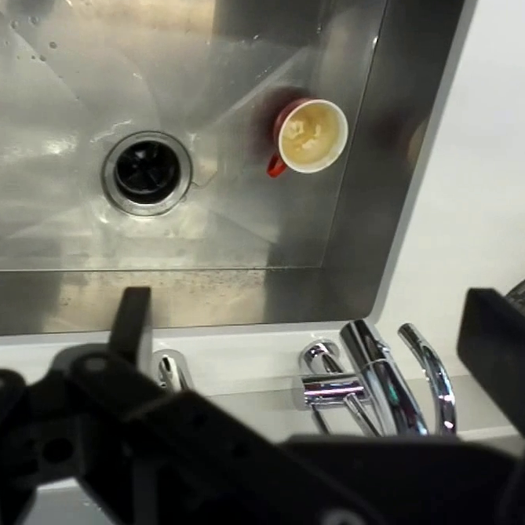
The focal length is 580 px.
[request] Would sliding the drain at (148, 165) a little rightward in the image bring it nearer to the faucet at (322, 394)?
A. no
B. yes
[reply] B
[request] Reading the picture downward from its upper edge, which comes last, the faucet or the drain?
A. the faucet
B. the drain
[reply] A
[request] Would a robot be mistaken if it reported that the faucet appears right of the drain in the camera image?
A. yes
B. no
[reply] B
